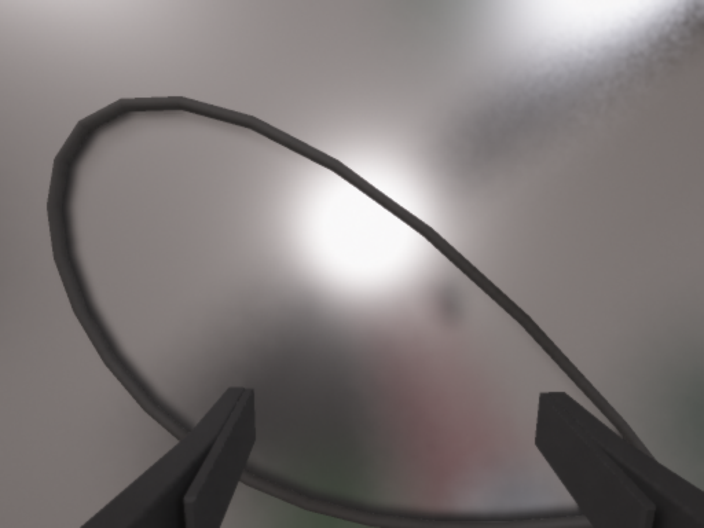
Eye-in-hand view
I want to know how far the surface at x=117, y=224 is from the camera. Report lengths in m. Roughly is fine.
0.14 metres
How far away from the viewer does the surface at x=349, y=212 sit (m)? Roughly is fine.
0.14 metres
Does the surface at x=344, y=514 sit beyond the 0.07 metres mark from the camera? Reply YES or NO.
YES
What's the range from the camera to the surface at x=576, y=2 (m)? Roughly is fine.
0.13 metres
Please estimate how far the surface at x=344, y=514 lies from the surface at x=286, y=198. Report lengths in m. Roughly is fine.
0.12 metres
Let me know the depth of the surface at x=286, y=198. Report lengths in m. Roughly is fine.
0.14 metres
I'm checking: the surface at x=465, y=345 further than 0.07 metres from the camera? Reply YES or NO.
YES
